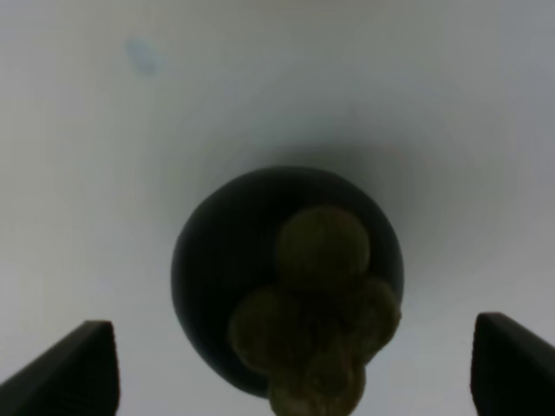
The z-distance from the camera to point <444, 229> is 7 inches.
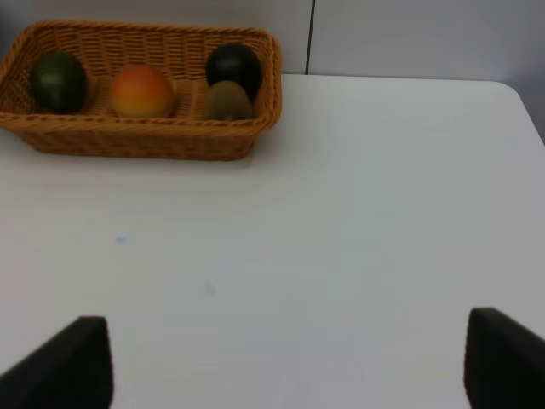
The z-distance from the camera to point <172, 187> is 19 inches.
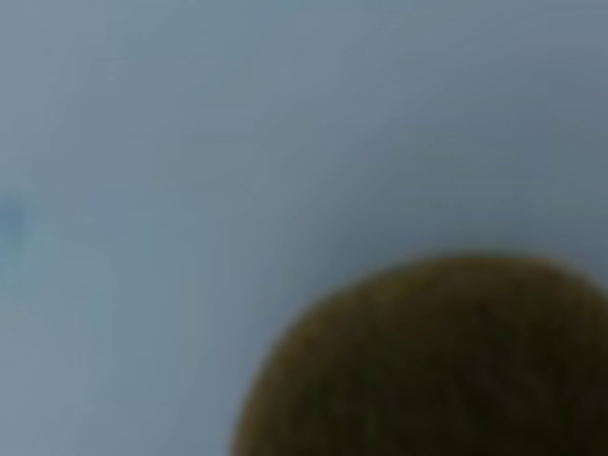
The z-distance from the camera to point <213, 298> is 7 inches.
